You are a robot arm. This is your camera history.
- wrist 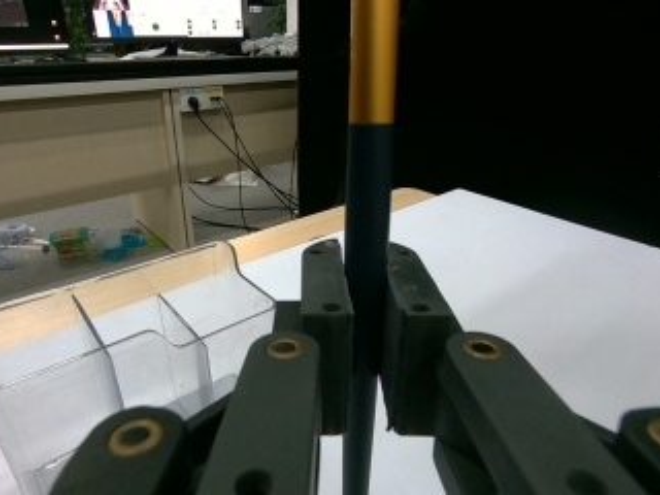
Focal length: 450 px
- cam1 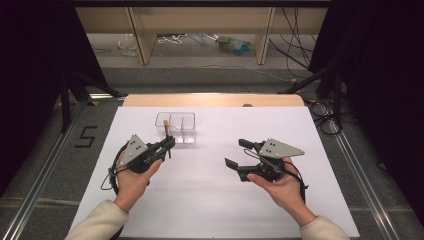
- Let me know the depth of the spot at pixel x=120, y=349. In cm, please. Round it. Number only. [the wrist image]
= 18
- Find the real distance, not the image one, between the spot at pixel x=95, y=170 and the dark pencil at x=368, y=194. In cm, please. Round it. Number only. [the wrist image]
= 166
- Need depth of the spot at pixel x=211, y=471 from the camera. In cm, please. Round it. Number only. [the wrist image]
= 5
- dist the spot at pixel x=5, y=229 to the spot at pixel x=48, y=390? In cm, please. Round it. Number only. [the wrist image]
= 239
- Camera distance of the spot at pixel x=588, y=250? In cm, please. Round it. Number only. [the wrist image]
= 50
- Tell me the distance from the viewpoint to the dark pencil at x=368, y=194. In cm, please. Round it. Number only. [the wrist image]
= 9
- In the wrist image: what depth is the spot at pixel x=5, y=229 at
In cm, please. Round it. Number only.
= 206
